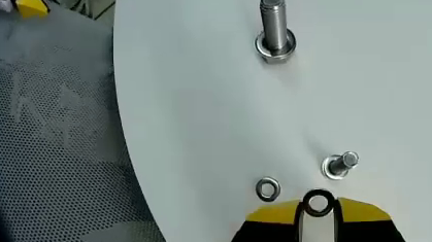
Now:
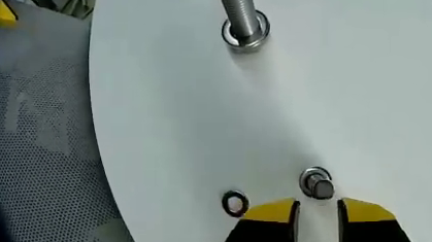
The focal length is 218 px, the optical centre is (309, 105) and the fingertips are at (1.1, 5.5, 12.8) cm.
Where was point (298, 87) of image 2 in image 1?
[320, 93]
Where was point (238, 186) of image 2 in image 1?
[269, 174]
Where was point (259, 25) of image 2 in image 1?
[287, 40]
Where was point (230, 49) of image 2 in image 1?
[261, 59]
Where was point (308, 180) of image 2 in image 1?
[333, 171]
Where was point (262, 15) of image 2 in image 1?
[290, 33]
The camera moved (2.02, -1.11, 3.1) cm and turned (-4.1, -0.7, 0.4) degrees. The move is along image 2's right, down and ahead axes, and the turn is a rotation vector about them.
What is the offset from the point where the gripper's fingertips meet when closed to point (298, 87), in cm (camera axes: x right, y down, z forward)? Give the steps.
Same point in image 1: (320, 93)
Lens distortion: small
Without the rotation = (320, 93) rotated by (4.1, 0.7, -0.4) degrees = (323, 77)
Disparity in x = 323 - 298 = 25 px
Pixels from centre = 323 - 309 = 14 px
Depth = (focal length · move right - pixels from centre · move ahead) / disparity = (218 · 2.02 - 14 · 3.1) / 25 = (440.36 - 43.4) / 25 = 396.96 / 25 = 15.9 cm
Right of the camera = (x - centre x) · depth / focal length = (298 - 309) · 15.9 / 218 = -0.8 cm
Down from the camera = (y - centre y) · depth / focal length = (87 - 105) · 15.9 / 218 = -1.3 cm
From the fingertips = (right, down, depth) - fingertips = (-0.8, -1.3, 15.9) - (1.1, 5.5, 12.8) = (-1.9, -6.8, 3.1) cm
Between the fingers? no
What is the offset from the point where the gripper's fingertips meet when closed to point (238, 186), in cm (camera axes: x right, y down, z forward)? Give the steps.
Same point in image 1: (269, 174)
Lens distortion: too large to triangulate
Depth ≈ 13.9 cm
Right of the camera ≈ -5.0 cm
Down from the camera ≈ 5.7 cm
From the fingertips = (right, down, depth) - fingertips = (-5.0, 5.7, 13.9) - (1.1, 5.5, 12.8) = (-6.1, 0.2, 1.1) cm
Between the fingers? no
